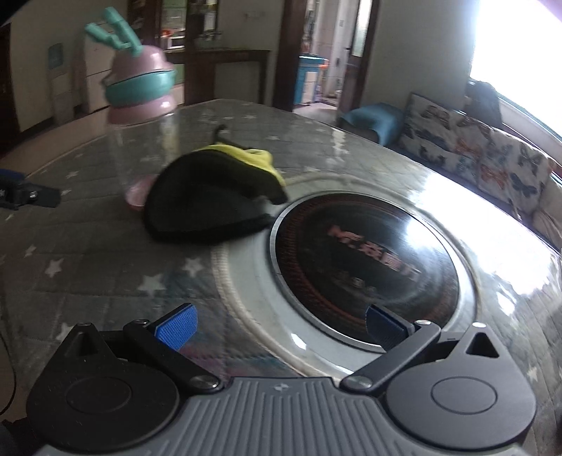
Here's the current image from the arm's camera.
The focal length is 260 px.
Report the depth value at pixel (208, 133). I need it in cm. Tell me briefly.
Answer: Approximately 56.0 cm.
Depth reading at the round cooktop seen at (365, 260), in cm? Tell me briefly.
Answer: Approximately 29.9 cm.
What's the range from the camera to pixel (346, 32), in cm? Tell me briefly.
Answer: 312.2 cm from the camera.
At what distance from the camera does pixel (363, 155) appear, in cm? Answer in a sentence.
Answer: I'd estimate 54.5 cm.
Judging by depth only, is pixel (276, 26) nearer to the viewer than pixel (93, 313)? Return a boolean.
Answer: False
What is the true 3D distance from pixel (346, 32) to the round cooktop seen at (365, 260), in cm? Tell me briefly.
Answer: approx 459.3 cm
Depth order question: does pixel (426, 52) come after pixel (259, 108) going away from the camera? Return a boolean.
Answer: True
